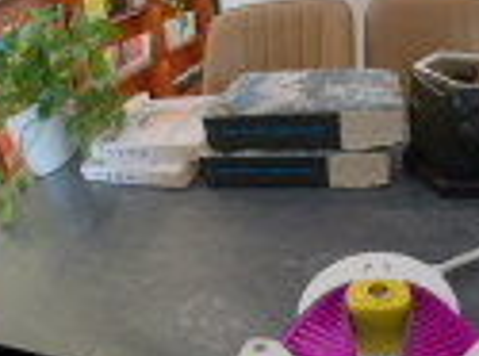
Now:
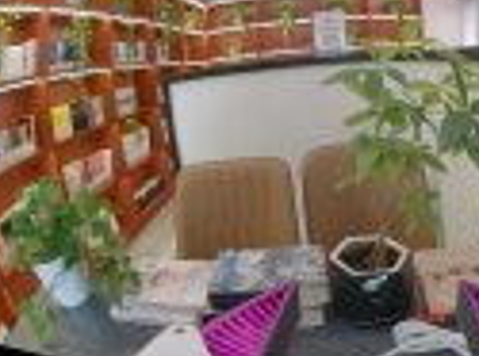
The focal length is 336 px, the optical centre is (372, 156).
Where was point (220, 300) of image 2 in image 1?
[221, 130]
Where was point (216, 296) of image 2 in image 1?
[216, 123]
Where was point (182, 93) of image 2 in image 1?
out of view
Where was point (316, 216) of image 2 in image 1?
hidden
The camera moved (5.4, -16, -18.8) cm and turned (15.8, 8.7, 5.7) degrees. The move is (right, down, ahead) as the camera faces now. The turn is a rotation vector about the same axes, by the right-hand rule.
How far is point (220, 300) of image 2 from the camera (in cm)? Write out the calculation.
Same point in image 1: (221, 130)
Lens distortion: too large to triangulate
Estimated depth ~ 46.8 cm
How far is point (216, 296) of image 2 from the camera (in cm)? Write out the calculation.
Same point in image 1: (216, 123)
Lens distortion: too large to triangulate
Estimated depth ~ 46.6 cm
